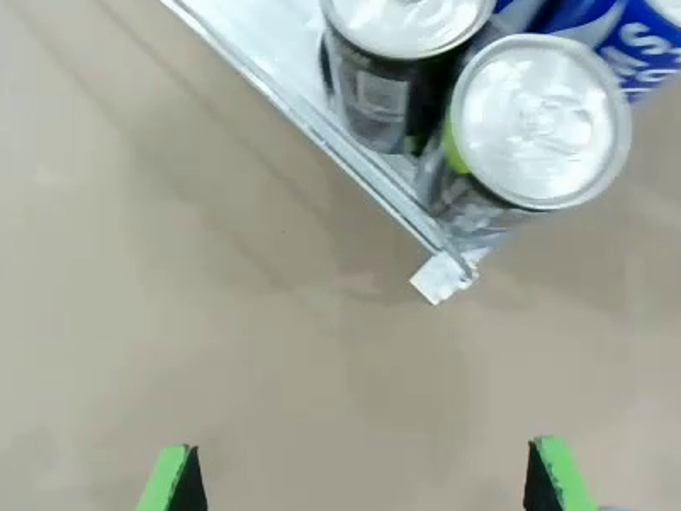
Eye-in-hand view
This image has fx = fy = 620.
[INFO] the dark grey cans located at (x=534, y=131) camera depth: 17 cm
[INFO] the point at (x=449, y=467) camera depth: 29 cm
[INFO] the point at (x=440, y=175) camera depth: 22 cm
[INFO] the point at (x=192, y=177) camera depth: 30 cm
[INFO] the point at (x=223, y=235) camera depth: 29 cm
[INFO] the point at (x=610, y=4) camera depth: 17 cm
